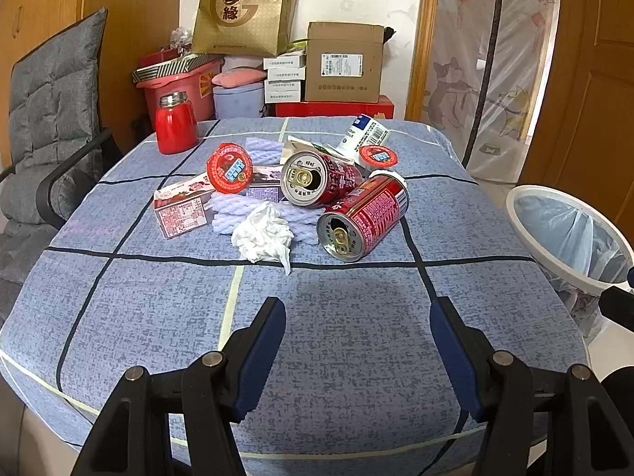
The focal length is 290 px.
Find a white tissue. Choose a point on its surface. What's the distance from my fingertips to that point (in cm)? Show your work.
Where the fingertips would meet: pixel (359, 300), depth ≈ 13.1 cm
White tissue: pixel (263, 235), depth ≈ 21.8 cm
Ahead = object depth - fingertip depth = 21.8 - 13.1 = 8.7 cm
Right of the fingertips ≈ -7.6 cm
Down from the fingertips ≈ -2.7 cm
Straight-line distance = sqrt(ahead^2 + right^2 + down^2) = sqrt(8.7^2 + (-7.6)^2 + (-2.7)^2) = 11.9 cm
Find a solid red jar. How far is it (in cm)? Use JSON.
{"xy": [175, 122], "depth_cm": 39.5}
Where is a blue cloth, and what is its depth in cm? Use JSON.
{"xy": [359, 405], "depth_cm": 14.8}
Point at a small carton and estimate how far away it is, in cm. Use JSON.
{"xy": [181, 202], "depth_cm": 24.1}
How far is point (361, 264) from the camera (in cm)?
24.6
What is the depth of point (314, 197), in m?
0.239
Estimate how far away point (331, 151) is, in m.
0.329
